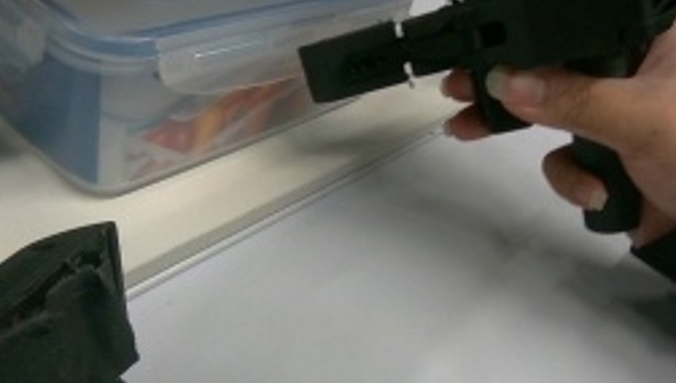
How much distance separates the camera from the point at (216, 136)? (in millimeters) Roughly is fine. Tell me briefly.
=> Approximately 250 millimeters.
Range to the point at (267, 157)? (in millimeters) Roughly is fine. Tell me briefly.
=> Maybe 273 millimeters.
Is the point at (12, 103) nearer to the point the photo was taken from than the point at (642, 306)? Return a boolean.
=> True
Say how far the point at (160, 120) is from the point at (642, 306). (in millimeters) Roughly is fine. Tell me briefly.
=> Around 244 millimeters, point to point.
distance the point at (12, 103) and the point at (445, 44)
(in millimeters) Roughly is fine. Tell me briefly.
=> roughly 163 millimeters
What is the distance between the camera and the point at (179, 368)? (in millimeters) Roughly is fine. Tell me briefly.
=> That's 191 millimeters.
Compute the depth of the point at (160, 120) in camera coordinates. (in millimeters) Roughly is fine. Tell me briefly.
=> Maybe 218 millimeters.
